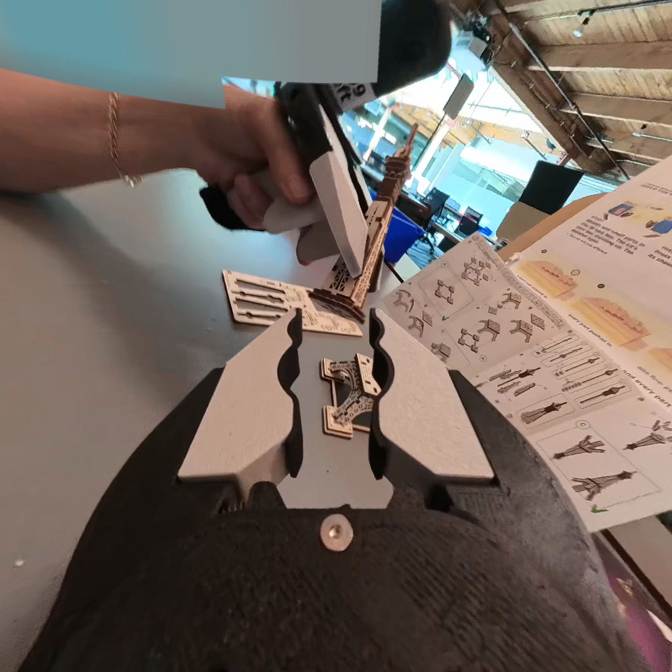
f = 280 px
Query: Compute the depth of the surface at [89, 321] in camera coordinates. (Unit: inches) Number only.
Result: 7.8
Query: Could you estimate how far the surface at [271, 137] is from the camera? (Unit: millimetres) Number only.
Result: 165
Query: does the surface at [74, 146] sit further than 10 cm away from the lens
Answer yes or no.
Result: yes
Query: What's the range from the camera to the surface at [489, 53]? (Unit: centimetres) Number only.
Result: 391.6
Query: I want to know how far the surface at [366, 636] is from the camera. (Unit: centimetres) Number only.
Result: 3.9
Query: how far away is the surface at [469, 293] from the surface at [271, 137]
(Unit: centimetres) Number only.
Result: 32.3
